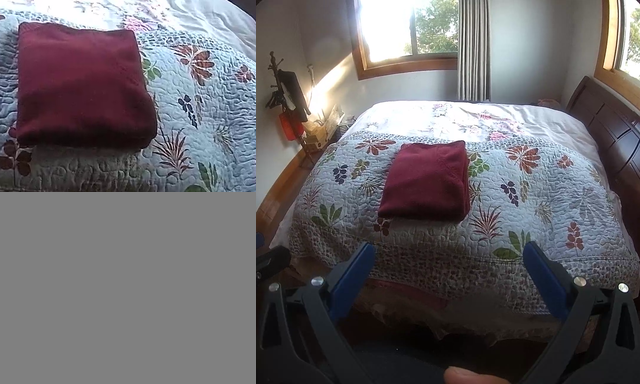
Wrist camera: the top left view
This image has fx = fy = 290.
I'm curious how wide the folded maroon garment at x=83, y=87 is. Tell me briefly. It measures about 22.3 centimetres.
For this image, determine the depth of the folded maroon garment at x=83, y=87. Tell me briefly. About 48.4 centimetres from the camera.
